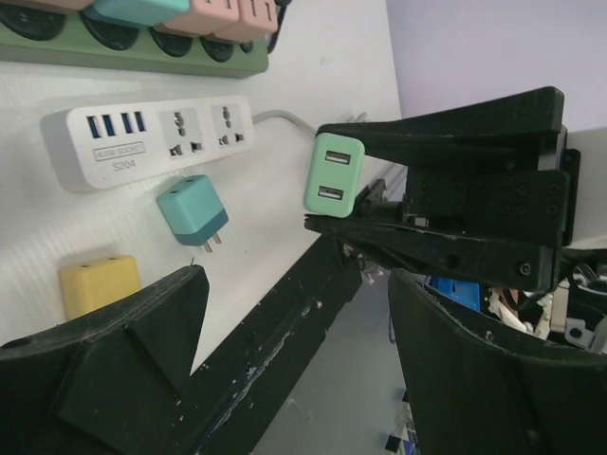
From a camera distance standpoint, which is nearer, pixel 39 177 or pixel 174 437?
pixel 39 177

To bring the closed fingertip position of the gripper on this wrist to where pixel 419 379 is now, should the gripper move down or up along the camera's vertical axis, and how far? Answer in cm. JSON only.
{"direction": "down", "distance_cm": 2.5}

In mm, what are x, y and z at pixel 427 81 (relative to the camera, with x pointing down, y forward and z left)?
(-298, 733, -238)

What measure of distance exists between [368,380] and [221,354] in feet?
1.280

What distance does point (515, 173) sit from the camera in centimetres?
19.4

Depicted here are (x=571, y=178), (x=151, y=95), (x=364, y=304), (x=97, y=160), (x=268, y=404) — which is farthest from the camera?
(x=364, y=304)

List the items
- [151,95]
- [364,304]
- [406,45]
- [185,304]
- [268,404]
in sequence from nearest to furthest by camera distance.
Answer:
1. [185,304]
2. [151,95]
3. [268,404]
4. [364,304]
5. [406,45]

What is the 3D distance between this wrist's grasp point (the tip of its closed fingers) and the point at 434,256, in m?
0.085

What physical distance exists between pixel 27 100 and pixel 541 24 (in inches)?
28.68

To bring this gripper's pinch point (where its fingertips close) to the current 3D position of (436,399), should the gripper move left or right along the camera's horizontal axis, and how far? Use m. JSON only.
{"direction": "right", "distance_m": 0.035}

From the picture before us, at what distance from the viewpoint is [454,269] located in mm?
192

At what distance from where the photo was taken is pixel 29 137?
0.214 metres

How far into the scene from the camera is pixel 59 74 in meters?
0.226

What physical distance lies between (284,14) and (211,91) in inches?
5.70

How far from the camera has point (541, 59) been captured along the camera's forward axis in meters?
0.632

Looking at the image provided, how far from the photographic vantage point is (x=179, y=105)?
26.6cm

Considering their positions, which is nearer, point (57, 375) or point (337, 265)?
point (57, 375)

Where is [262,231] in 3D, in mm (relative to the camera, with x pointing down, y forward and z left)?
(1, 397, 48)

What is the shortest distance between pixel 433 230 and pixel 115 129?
7.83 inches

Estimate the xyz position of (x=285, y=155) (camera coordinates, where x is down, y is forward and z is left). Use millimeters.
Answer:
(-86, 425, 26)

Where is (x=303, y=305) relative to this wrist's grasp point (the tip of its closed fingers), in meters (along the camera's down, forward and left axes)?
(0.077, 0.316, 0.001)

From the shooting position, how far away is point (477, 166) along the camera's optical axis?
8.42 inches

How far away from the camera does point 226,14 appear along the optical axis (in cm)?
23.7

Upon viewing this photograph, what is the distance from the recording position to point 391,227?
0.203m

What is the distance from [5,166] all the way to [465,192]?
0.263m

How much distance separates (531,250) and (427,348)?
0.109 metres

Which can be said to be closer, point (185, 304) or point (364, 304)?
point (185, 304)
